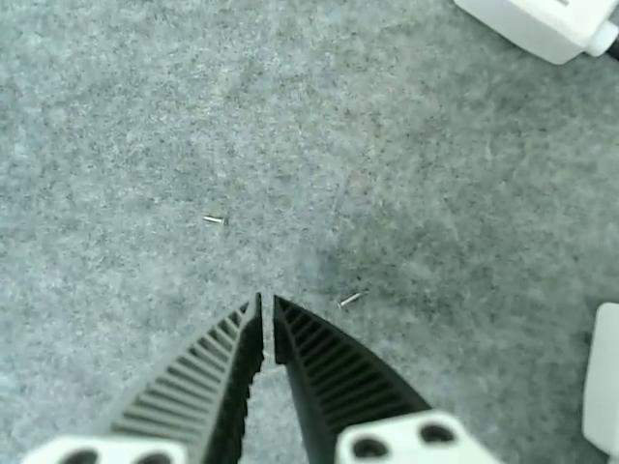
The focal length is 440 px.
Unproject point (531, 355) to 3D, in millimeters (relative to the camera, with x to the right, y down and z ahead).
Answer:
(75, 42, 144)

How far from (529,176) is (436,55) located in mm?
51

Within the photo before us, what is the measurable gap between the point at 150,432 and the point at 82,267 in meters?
0.096

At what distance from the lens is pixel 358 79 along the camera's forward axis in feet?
0.496

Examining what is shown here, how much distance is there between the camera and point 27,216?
15.9cm

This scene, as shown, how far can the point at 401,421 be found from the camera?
2.96 inches

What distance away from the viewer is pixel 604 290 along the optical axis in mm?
144

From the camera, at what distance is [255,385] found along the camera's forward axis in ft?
0.491

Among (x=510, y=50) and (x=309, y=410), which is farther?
(x=510, y=50)

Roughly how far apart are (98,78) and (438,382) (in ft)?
0.519

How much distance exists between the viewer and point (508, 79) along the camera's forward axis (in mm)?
148

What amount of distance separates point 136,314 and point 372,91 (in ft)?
0.368

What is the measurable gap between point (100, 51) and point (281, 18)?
6.6 centimetres

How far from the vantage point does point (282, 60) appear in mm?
154

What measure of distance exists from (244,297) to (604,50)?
0.142m

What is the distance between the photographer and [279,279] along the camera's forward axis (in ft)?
0.495

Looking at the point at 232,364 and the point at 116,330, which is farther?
the point at 116,330

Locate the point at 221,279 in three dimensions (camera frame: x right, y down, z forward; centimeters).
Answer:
(-2.7, 1.8, 15.2)

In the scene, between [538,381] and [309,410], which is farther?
[538,381]

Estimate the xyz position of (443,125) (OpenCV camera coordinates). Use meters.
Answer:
(0.048, -0.034, 0.148)

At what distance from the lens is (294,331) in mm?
113
